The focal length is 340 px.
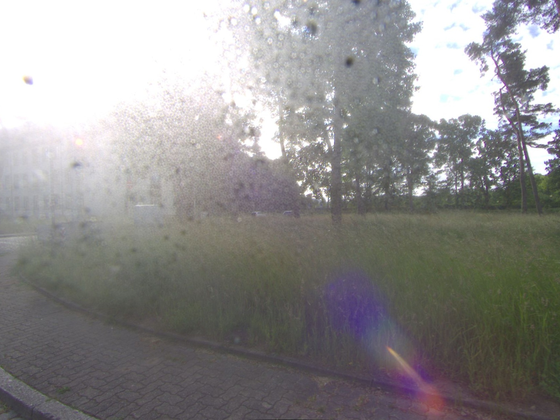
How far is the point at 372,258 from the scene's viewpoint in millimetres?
3765

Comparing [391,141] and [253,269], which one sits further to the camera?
[391,141]

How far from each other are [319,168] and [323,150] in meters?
2.22

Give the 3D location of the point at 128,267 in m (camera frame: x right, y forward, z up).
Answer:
(-2.44, 5.62, -0.90)

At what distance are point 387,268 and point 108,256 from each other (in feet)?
15.8

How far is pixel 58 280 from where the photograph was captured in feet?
20.1

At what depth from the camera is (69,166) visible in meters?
50.3

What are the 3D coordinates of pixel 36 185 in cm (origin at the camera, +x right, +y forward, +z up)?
(-3820, 5493, 373)

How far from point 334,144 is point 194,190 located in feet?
40.7

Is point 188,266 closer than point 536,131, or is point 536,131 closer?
point 188,266

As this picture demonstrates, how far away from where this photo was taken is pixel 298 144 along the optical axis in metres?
21.3

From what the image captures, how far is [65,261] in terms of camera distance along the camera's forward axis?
24.2 feet

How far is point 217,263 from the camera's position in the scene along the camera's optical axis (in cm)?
450

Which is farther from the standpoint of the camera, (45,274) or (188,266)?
(45,274)

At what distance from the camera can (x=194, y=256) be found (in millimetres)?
4846

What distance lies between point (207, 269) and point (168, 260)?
107 centimetres

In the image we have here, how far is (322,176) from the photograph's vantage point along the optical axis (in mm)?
21390

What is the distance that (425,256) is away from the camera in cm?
336

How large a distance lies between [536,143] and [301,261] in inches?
2141

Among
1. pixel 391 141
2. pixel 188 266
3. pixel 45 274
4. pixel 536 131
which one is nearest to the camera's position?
pixel 188 266

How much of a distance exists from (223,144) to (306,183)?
886 centimetres

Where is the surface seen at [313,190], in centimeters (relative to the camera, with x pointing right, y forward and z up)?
(219, 2212, 120)

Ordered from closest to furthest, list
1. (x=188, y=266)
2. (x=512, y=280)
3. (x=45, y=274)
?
(x=512, y=280) → (x=188, y=266) → (x=45, y=274)
